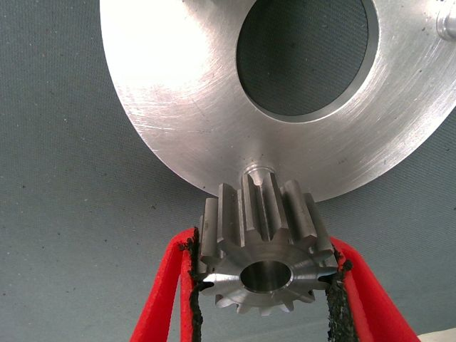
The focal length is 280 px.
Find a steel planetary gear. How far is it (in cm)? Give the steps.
Location: (266, 251)
Opposite edges: (199, 253), (326, 232)
Size in pixels = sqrt((326 - 199)^2 + (253 - 232)^2) = 129 px
Actual size: about 3.6 cm
Depth = focal length * actual size / size in pixels = 280 * 3.6 / 129 = 7.8 cm
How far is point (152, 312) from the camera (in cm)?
6.5
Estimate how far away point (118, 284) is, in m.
0.165
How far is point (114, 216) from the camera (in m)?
0.136
